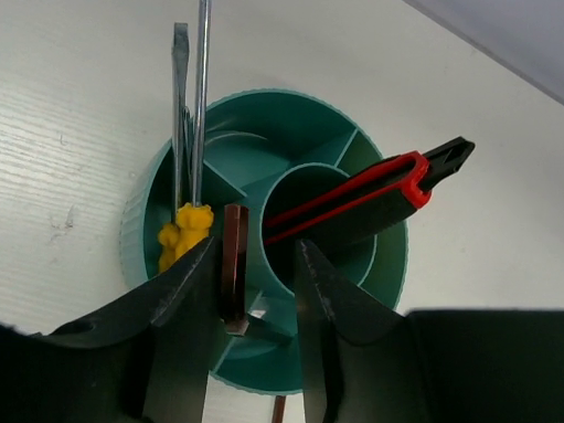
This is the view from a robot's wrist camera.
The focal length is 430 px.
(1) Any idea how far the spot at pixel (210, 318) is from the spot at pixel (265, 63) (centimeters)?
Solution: 24.5 cm
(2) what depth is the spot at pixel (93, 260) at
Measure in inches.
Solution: 10.0 in
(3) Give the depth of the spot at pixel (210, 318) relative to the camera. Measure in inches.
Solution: 5.2 in
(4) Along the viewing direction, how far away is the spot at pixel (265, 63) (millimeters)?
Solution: 328 mm
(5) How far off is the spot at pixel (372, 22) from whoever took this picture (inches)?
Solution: 15.2 in
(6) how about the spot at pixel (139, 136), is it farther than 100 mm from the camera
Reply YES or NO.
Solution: YES
